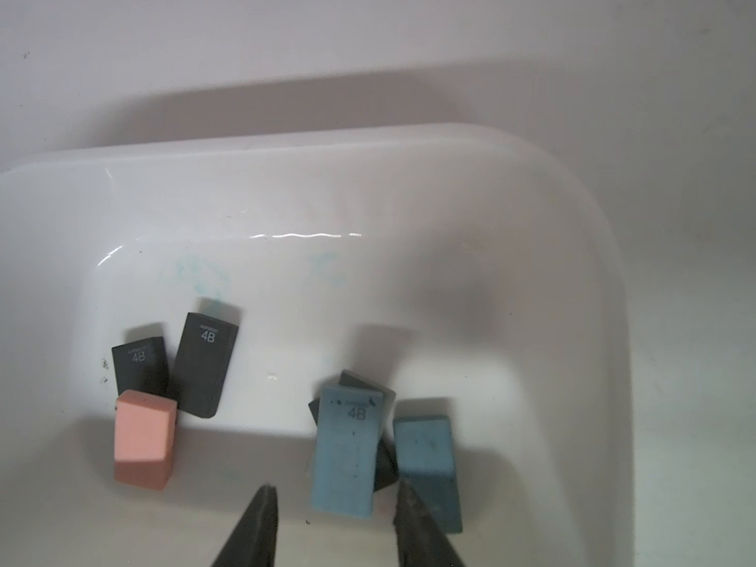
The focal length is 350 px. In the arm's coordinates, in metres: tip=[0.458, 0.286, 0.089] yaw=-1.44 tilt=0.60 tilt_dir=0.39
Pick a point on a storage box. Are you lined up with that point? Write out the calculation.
Storage box: pixel (10, 227)
Where the gripper would land if lowered vertically: (355, 455)
Gap right in the picture ≈ -0.148 m
Gap up in the picture ≈ 0.087 m
Picture right, in the arm's axes = (cos(yaw), sin(yaw)) = (cos(-1.44), sin(-1.44)) = (0.130, -0.991)
Picture up, in the arm's axes = (-sin(yaw), cos(yaw)) = (0.991, 0.130)
Move = gap right · picture right + gap up · picture up = -0.148 · (0.130, -0.991) + 0.087 · (0.991, 0.130) = (0.067, 0.158) m
Target = tip + move = (0.458, 0.286) + (0.067, 0.158) = (0.525, 0.444) m
Distance to move = √(0.067² + 0.158²) = 0.172 m
Lined up (within 0.02 m)? 0.172 ≥ 0.02, so no
